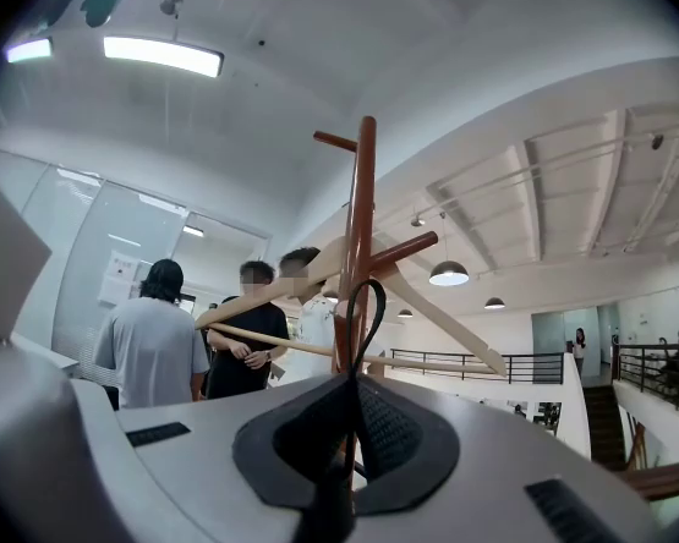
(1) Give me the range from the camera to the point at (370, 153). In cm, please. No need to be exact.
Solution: ~26 cm
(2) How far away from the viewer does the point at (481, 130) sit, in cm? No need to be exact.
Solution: ~53 cm
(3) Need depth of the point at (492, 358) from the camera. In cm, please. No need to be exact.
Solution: ~18 cm
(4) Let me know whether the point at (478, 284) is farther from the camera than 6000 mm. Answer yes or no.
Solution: No
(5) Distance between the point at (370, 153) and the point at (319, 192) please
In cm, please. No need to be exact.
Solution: ~171 cm
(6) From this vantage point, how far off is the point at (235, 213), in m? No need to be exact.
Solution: ~1.98 m
